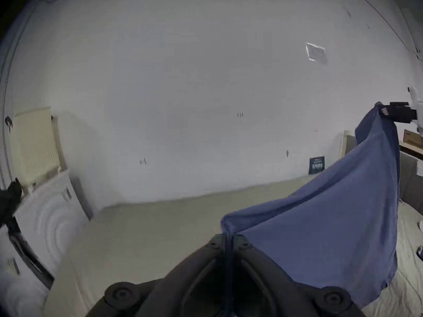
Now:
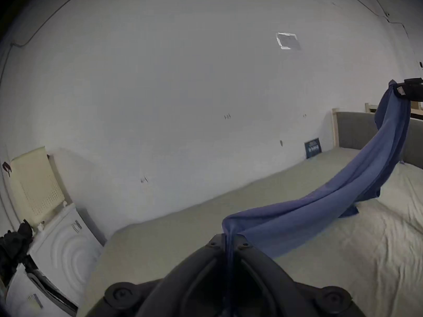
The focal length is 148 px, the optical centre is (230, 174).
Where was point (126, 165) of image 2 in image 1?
[129, 143]
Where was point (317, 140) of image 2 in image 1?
[322, 158]
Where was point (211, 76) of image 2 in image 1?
[232, 72]
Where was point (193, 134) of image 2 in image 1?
[202, 126]
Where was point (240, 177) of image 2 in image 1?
[240, 178]
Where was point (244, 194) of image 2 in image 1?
[240, 197]
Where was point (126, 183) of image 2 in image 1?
[125, 162]
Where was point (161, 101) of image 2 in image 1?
[177, 86]
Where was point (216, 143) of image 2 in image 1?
[224, 140]
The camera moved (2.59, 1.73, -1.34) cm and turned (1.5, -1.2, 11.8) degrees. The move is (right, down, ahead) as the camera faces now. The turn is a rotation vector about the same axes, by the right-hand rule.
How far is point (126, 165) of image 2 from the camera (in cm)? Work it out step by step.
Same point in image 1: (129, 143)
Lens distortion: too large to triangulate
Depth by eye ~ 80.3 cm
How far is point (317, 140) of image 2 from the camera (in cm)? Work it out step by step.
Same point in image 1: (322, 158)
Lens distortion: too large to triangulate
Depth by eye ~ 110.9 cm
